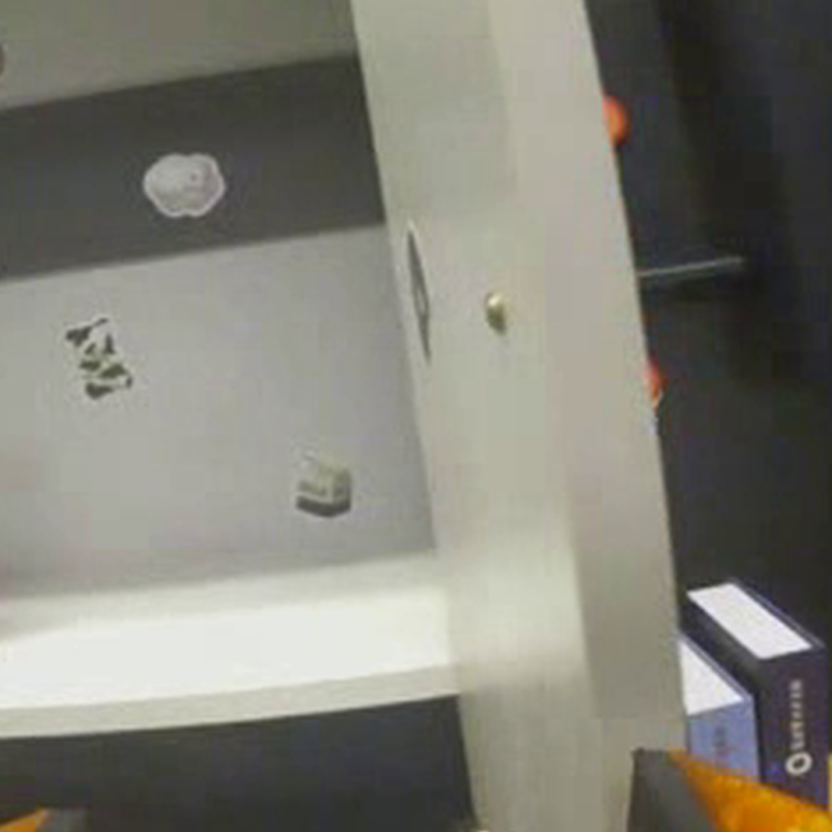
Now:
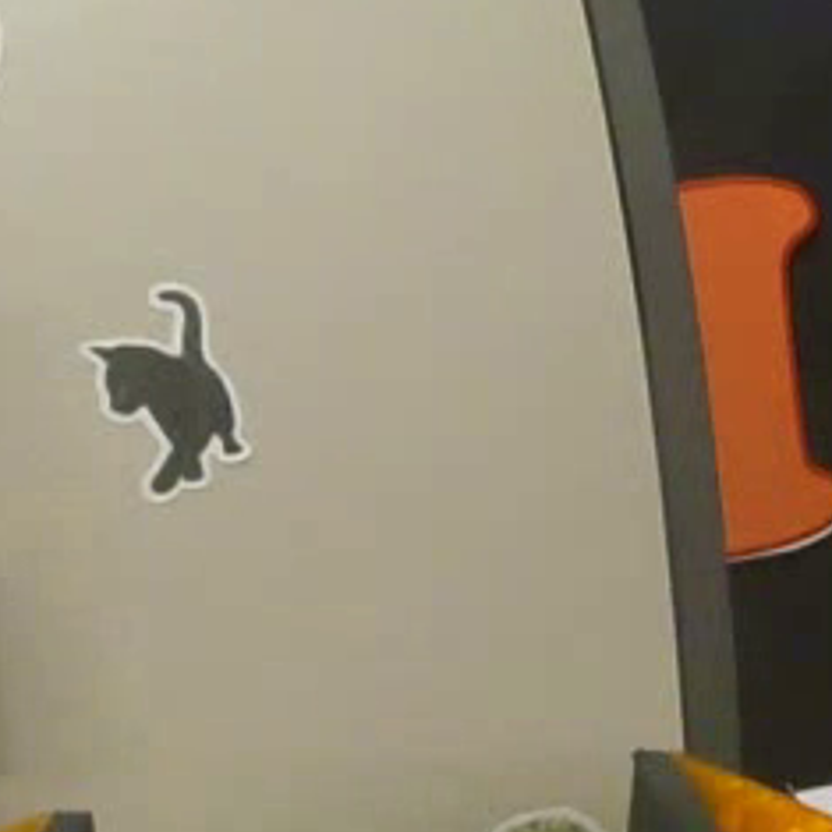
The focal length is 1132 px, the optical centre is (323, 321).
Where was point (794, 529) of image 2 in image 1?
hidden
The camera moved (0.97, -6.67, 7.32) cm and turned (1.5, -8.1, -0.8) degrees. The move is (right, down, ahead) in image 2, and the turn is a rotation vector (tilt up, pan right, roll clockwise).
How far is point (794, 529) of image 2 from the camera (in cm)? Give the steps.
In image 1: hidden, so can't triangulate
Depth by eye ≈ 79.0 cm
